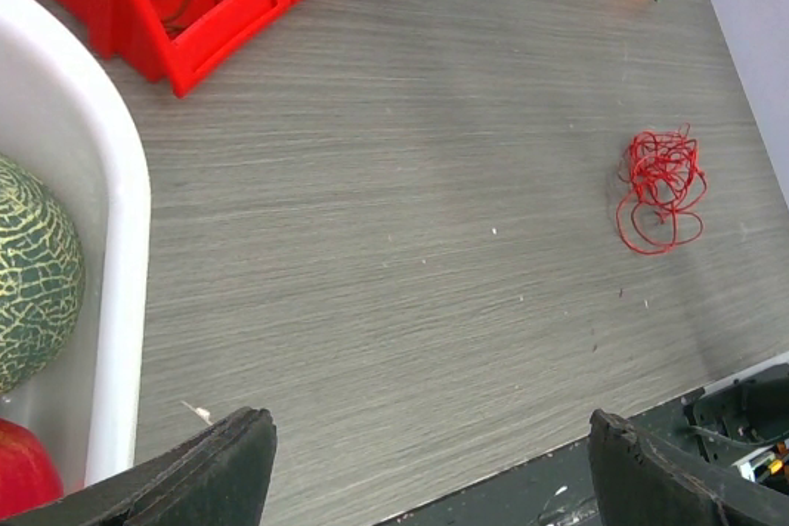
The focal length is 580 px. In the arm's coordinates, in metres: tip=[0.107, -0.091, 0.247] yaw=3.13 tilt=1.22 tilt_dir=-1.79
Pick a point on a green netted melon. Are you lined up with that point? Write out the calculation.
Green netted melon: pixel (25, 254)
Going straight down, the gripper lands at: (239, 479)
Offset right in the picture ≈ -0.111 m
Offset up in the picture ≈ 0.075 m
Picture right, in the arm's axes = (cos(yaw), sin(yaw)) = (cos(3.13), sin(3.13)) = (-1.000, 0.012)
Picture up, in the arm's axes = (-sin(yaw), cos(yaw)) = (-0.012, -1.000)
Move = offset right × picture right + offset up × picture up = -0.111 × (-1.000, 0.012) + 0.075 × (-0.012, -1.000) = (0.110, -0.076) m
Goal = tip + move = (0.107, -0.091) + (0.110, -0.076) = (0.217, -0.167) m
Distance to move = √(0.110² + (-0.076)²) = 0.134 m
Lined up (within 0.02 m)? 0.134 ≥ 0.02, so no
